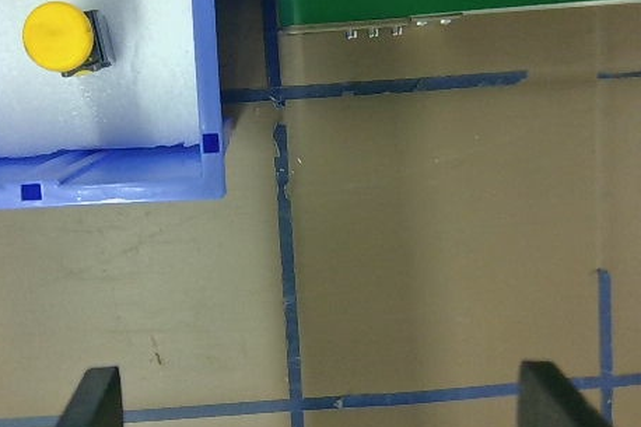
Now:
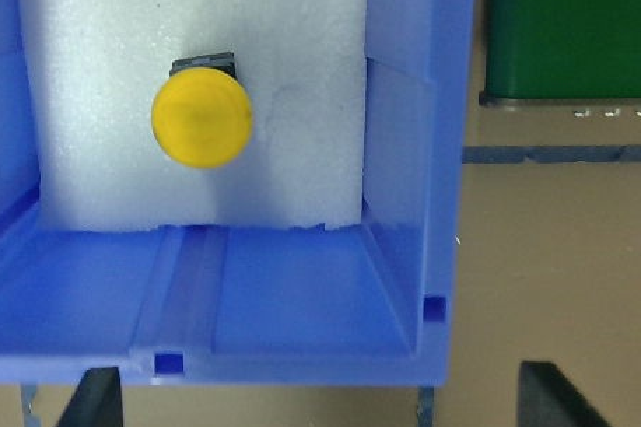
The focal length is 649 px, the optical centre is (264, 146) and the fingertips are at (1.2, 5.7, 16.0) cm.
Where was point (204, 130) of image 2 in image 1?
[57, 42]
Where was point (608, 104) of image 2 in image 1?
[365, 25]
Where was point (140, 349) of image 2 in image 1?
[12, 183]
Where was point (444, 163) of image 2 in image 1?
[202, 42]
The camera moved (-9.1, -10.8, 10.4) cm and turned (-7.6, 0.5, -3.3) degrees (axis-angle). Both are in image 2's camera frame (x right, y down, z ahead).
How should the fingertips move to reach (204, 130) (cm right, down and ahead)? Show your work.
Same point in image 1: (57, 42)
Lens distortion: small
Without the rotation = (57, 42) rotated by (7.6, -0.5, 3.3) degrees = (53, -62)
Shift in y = -62 - 130 = -192 px
Pixels from centre = -62 - 146 = -208 px
Depth = (focal length * move down - pixels from centre * move ahead) / shift = (649 * (-10.8) - (-208) * 10.4) / (-192) = (-7009.2 - (-2163.2)) / (-192) = -4846 / (-192) = 25.2 cm
Right of the camera = (x - centre x) * depth / focal length = (204 - 264) * 25.2 / 649 = -2.3 cm
Down from the camera = (y - centre y) * depth / focal length = (130 - 146) * 25.2 / 649 = -0.6 cm
Offset = (right, down, depth) - fingertips = (-2.3, -0.6, 25.2) - (1.2, 5.7, 16.0) = (-3.5, -6.3, 9.2) cm
If I closed now, would that point be between the fingertips? no
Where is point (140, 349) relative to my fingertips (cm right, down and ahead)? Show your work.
Same point in image 1: (12, 183)
Lens distortion: small
Without the rotation = (12, 183) rotated by (7.6, -0.5, 3.3) degrees = (6, 82)
Shift in y = 82 - 349 = -267 px
Pixels from centre = 82 - 146 = -64 px
Depth = (focal length * move down - pixels from centre * move ahead) / shift = (649 * (-10.8) - (-64) * 10.4) / (-267) = (-7009.2 - (-665.6)) / (-267) = -6343.6 / (-267) = 23.8 cm
Right of the camera = (x - centre x) * depth / focal length = (140 - 264) * 23.8 / 649 = -4.5 cm
Down from the camera = (y - centre y) * depth / focal length = (349 - 146) * 23.8 / 649 = 7.4 cm
Offset = (right, down, depth) - fingertips = (-4.5, 7.4, 23.8) - (1.2, 5.7, 16.0) = (-5.7, 1.7, 7.8) cm
If I closed now, would that point be between the fingertips? no
